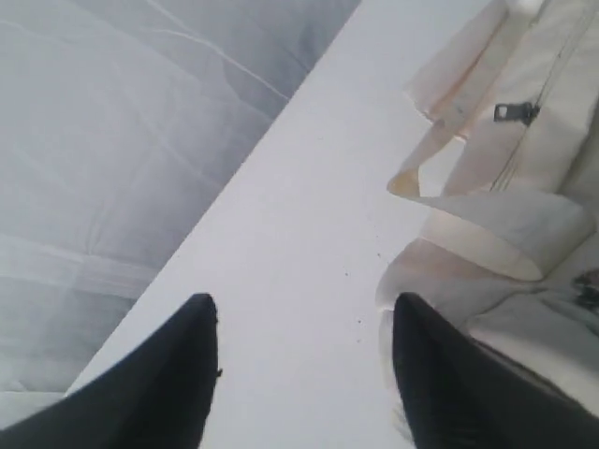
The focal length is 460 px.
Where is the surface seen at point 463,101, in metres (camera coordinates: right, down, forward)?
(0.114, -0.070, 0.318)

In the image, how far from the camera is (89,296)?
22.00 inches

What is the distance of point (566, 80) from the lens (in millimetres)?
230

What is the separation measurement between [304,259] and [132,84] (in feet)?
0.767

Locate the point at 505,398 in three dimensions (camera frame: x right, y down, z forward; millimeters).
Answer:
(32, 30, 72)

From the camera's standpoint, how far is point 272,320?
40.5cm

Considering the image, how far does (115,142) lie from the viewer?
0.465 metres

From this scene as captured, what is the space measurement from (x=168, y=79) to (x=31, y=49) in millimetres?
117

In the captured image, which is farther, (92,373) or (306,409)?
(92,373)

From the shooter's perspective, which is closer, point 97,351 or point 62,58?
point 62,58

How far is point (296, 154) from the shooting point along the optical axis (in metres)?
0.447

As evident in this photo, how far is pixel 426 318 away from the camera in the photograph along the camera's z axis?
0.328 feet

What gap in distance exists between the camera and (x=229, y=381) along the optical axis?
0.418 metres

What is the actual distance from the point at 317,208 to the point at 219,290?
0.142 metres

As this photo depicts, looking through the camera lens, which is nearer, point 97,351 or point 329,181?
point 329,181

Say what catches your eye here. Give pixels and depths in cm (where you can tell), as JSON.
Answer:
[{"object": "bag", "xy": [505, 282]}, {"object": "table", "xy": [309, 215], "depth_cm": 40.9}]

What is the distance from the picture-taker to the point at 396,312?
0.110 m

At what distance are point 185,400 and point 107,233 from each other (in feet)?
1.541
